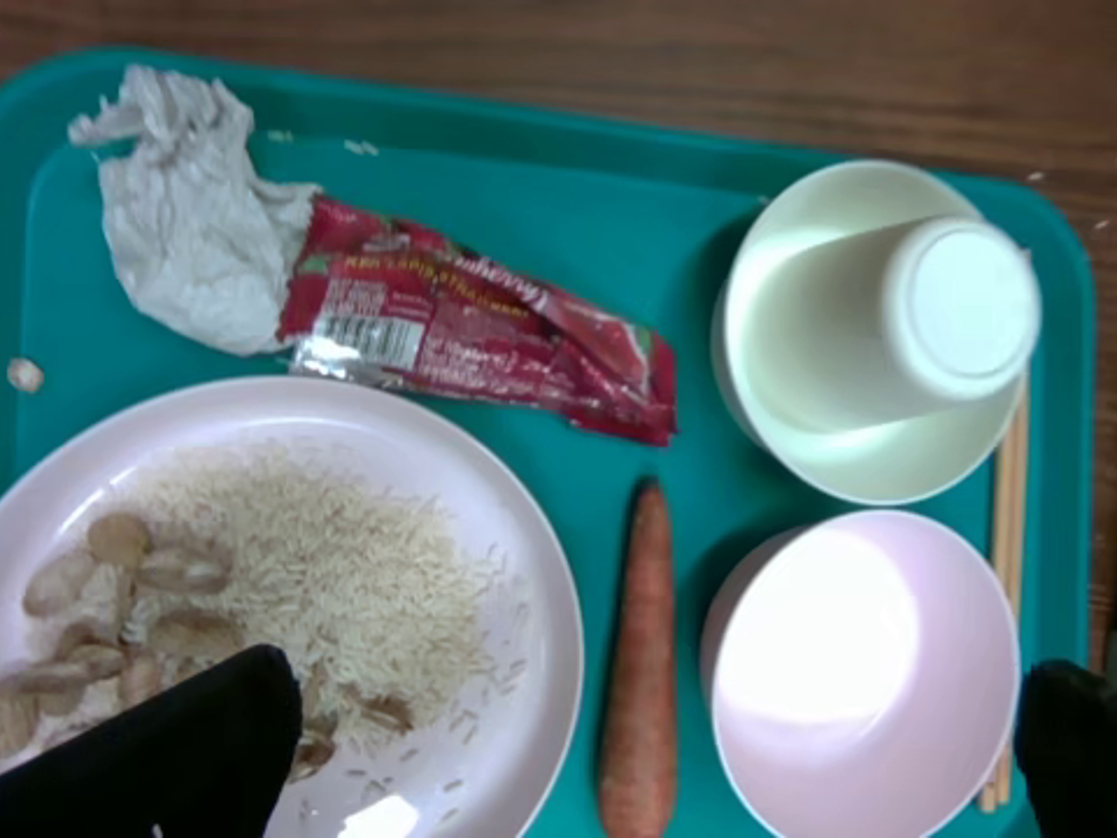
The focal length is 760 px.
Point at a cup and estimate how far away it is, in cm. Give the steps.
Location: (899, 310)
Edge pixels: (749, 357), (1037, 290)
Size in pixels = √((1037 − 749)² + (357 − 290)²) = 296 px
Actual size ≈ 9.0 cm
Depth = focal length × actual size / size in pixels = 760 × 9.0 / 296 = 23.1 cm
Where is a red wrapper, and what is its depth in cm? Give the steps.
Location: (413, 315)
Edge pixels: (293, 279), (674, 387)
Size in pixels = √((674 − 293)² + (387 − 279)²) = 396 px
Actual size ≈ 12.9 cm
Depth = focal length × actual size / size in pixels = 760 × 12.9 / 396 = 24.8 cm
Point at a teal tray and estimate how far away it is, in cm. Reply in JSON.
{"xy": [608, 206], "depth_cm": 28.2}
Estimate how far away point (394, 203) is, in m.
0.261
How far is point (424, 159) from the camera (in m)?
0.264
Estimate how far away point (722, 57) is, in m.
0.299
